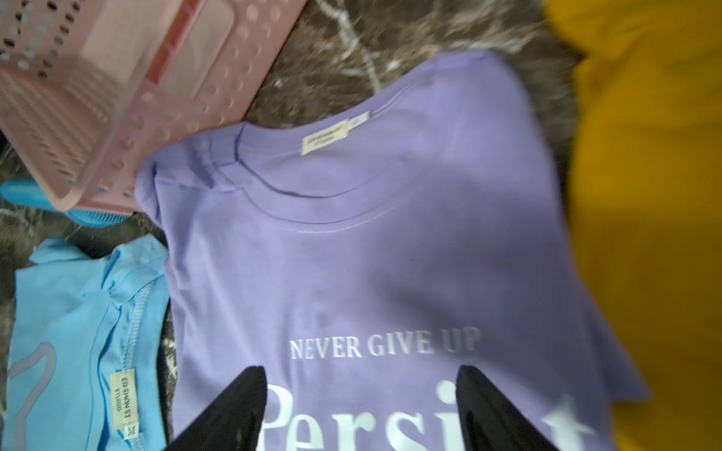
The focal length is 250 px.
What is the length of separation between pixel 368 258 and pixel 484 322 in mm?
67

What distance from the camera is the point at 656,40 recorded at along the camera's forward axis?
4.80 inches

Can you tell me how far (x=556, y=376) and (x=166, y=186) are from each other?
25.2 cm

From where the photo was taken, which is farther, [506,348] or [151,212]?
[151,212]

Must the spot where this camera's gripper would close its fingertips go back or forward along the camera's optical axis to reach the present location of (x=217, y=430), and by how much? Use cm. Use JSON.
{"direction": "back", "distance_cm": 3.1}

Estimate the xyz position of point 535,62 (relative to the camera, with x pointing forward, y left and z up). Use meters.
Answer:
(0.157, -0.111, 0.097)

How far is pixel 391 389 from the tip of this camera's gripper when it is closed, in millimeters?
47

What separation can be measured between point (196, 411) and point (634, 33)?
0.331 m

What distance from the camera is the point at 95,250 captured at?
0.883 feet

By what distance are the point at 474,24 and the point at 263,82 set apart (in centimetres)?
17.1

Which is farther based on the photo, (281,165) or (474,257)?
(281,165)

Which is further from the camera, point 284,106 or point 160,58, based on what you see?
point 284,106

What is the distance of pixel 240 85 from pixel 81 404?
0.292 metres

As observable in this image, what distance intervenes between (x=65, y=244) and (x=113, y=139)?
0.701 ft

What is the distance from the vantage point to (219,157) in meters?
0.194

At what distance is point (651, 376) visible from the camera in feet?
0.356

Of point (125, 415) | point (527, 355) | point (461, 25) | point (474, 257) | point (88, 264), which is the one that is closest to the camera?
point (527, 355)

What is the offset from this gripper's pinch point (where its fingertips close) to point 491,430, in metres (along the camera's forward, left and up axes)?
(-0.025, -0.037, -0.001)

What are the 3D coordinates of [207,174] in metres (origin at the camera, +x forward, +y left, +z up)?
(0.192, 0.114, 0.040)

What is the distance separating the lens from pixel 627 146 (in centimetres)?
12.1

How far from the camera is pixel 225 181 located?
0.629 feet

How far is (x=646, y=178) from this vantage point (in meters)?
0.117

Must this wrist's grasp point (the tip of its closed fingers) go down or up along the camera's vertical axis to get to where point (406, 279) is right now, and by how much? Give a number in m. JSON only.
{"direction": "up", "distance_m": 0.026}

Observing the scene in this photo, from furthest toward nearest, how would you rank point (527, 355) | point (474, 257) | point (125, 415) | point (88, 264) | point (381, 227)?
point (88, 264) → point (125, 415) → point (381, 227) → point (474, 257) → point (527, 355)

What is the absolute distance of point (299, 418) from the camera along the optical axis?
146 millimetres

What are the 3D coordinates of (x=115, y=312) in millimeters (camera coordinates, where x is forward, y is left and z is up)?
(225, 216, -69)

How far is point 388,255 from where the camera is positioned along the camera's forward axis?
0.486ft
